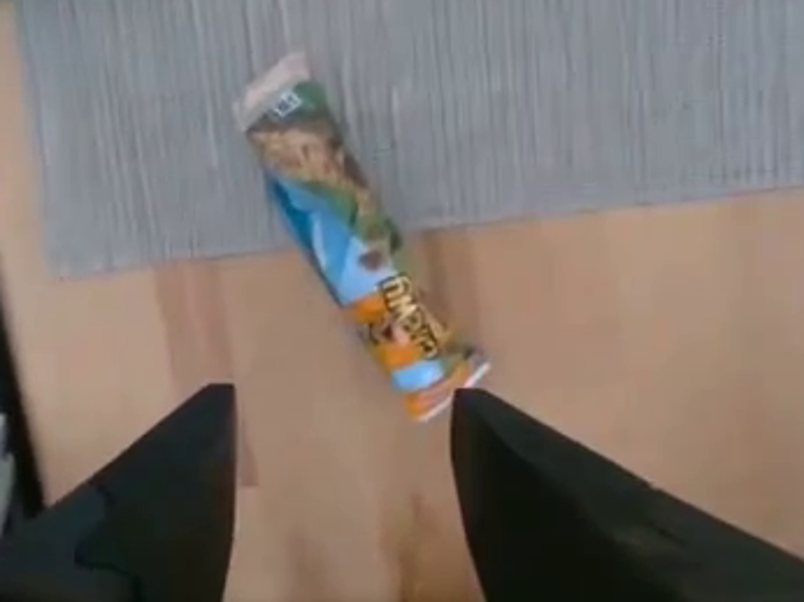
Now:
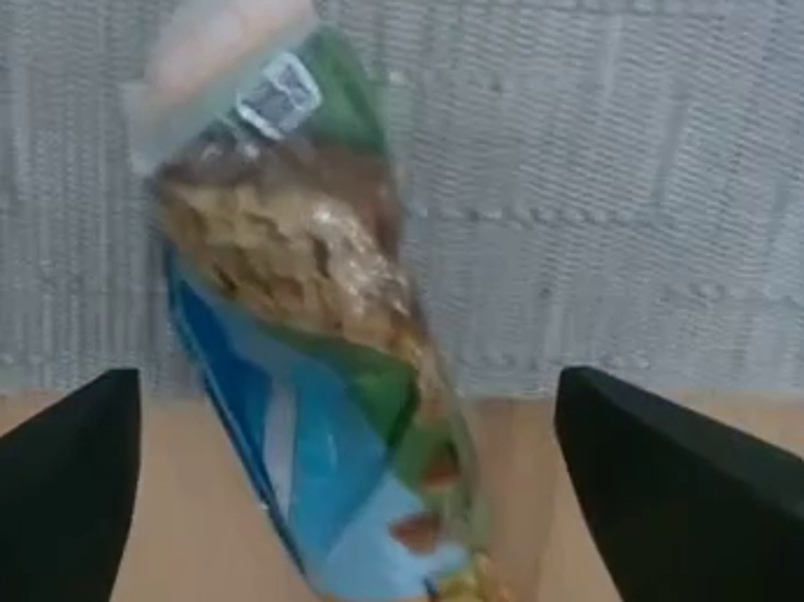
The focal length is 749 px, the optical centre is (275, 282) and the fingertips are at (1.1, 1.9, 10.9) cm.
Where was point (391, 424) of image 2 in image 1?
[349, 217]
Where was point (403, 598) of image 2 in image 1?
[370, 293]
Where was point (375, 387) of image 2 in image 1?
[339, 202]
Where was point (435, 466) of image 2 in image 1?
[372, 232]
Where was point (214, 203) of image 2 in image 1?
[265, 137]
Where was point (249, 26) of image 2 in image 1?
[274, 84]
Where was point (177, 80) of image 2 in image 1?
[251, 103]
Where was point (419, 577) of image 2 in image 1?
[374, 282]
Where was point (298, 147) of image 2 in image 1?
[292, 117]
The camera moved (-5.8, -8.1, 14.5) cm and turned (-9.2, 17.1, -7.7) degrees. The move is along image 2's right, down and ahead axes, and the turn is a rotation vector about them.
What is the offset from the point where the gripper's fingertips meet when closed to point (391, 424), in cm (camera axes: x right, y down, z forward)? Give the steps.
Same point in image 1: (349, 217)
Lens distortion: small
Corrected for the turn = (349, 217) rotated by (9.2, -17.1, 7.7) degrees = (139, 86)
Disparity in y = 86 - 424 = -338 px
Pixels from centre = 86 - 282 = -196 px
Depth = (focal length · move down - pixels from centre · move ahead) / disparity = (749 · (-8.1) - (-196) · 14.5) / (-338) = (-6066.9 - (-2842)) / (-338) = -3224.9 / (-338) = 9.5 cm
Right of the camera = (x - centre x) · depth / focal length = (391 - 275) · 9.5 / 749 = 1.5 cm
Down from the camera = (y - centre y) · depth / focal length = (424 - 282) · 9.5 / 749 = 1.8 cm
Offset = (right, down, depth) - fingertips = (1.5, 1.8, 9.5) - (1.1, 1.9, 10.9) = (0.4, -0.1, -1.4) cm
Is that point where the fingertips would close? yes
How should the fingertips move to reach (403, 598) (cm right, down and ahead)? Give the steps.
Same point in image 1: (370, 293)
Lens distortion: small
Corrected for the turn = (370, 293) rotated by (9.2, -17.1, 7.7) degrees = (151, 169)
Disparity in y = 169 - 598 = -429 px
Pixels from centre = 169 - 282 = -113 px
Depth = (focal length · move down - pixels from centre · move ahead) / disparity = (749 · (-8.1) - (-113) · 14.5) / (-429) = (-6066.9 - (-1638.5)) / (-429) = -4428.4 / (-429) = 10.3 cm
Right of the camera = (x - centre x) · depth / focal length = (403 - 275) · 10.3 / 749 = 1.8 cm
Down from the camera = (y - centre y) · depth / focal length = (598 - 282) · 10.3 / 749 = 4.3 cm
Offset = (right, down, depth) - fingertips = (1.8, 4.3, 10.3) - (1.1, 1.9, 10.9) = (0.7, 2.4, -0.6) cm
Is that point where the fingertips would close? no
